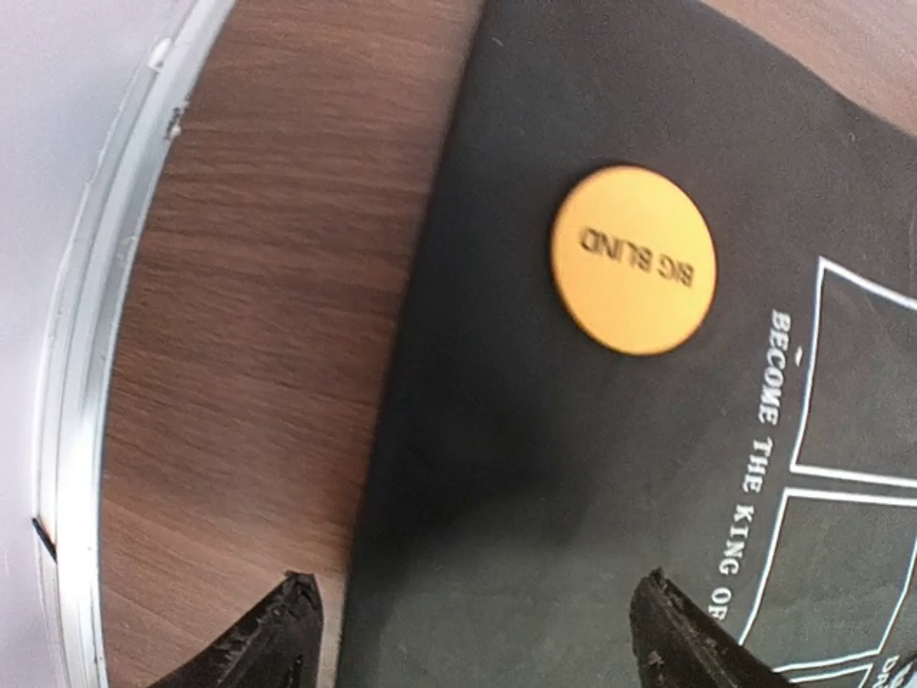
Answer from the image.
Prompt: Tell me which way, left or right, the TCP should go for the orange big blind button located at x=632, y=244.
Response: Measured against the claw, the orange big blind button located at x=632, y=244 lies right.

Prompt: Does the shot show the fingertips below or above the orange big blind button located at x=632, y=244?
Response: In the shot, the fingertips are below the orange big blind button located at x=632, y=244.

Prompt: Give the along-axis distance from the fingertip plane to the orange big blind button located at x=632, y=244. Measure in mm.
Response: The along-axis distance from the fingertips to the orange big blind button located at x=632, y=244 works out to 63 mm.

